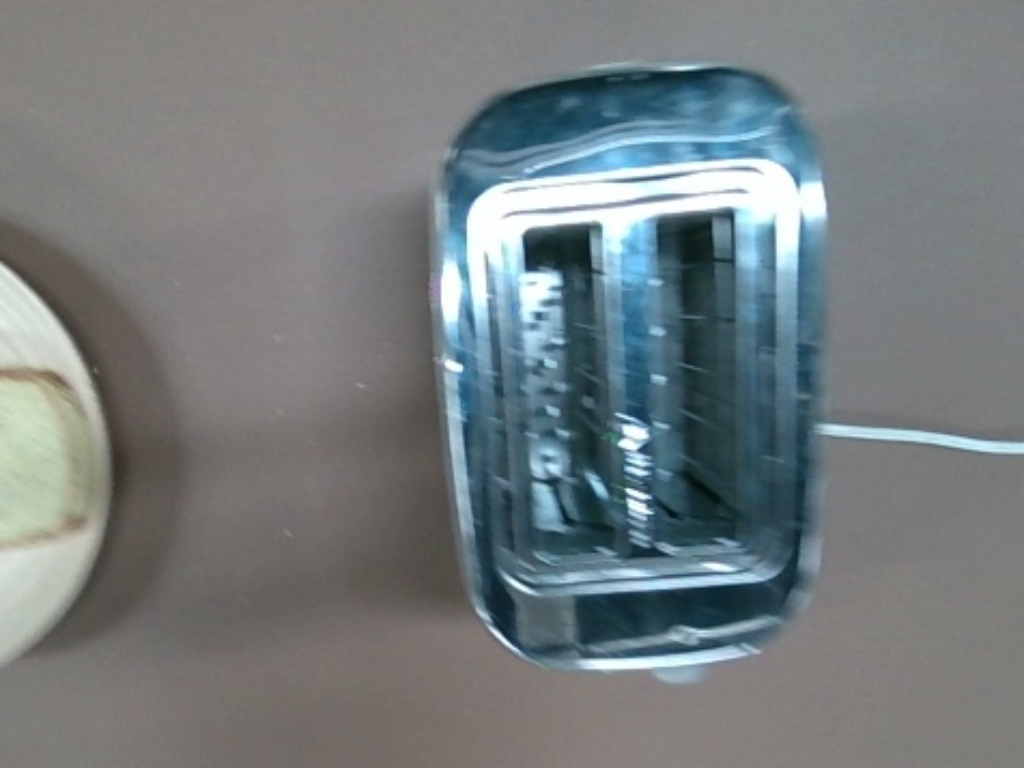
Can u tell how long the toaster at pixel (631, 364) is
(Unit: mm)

244 mm

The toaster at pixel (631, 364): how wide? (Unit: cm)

15 cm

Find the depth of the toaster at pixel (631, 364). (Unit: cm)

34 cm

